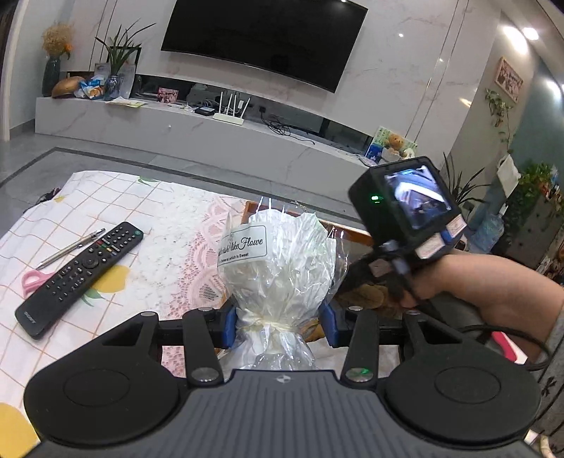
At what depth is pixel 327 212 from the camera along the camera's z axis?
159.9 centimetres

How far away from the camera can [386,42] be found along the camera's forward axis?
1.377 meters

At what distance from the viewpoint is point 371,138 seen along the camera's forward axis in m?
1.824

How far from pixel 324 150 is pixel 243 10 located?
1.087m

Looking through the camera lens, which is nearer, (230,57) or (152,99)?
(230,57)

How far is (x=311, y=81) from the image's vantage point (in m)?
1.477

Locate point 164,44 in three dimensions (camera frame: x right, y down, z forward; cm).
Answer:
(-76.8, -123.9, 124.9)

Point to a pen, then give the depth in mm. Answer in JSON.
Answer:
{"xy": [71, 247], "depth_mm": 276}

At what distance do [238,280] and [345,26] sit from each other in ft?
5.901

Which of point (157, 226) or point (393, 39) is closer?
point (157, 226)

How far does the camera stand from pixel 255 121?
1.662 meters

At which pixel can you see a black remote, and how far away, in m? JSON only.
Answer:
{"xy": [81, 274], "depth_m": 0.244}

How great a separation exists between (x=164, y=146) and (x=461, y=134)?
2.343 metres

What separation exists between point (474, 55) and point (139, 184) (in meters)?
2.484

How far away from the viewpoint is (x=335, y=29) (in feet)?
4.143

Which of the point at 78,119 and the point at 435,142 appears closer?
the point at 78,119

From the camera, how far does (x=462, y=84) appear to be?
4.936 feet

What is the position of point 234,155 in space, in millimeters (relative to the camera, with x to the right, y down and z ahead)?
(-303, -501, 1597)

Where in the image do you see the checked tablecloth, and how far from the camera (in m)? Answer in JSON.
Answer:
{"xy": [105, 197], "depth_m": 0.390}

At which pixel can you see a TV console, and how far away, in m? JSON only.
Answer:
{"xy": [176, 123], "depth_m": 1.443}

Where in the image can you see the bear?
(366, 294)

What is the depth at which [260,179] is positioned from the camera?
167.0 cm
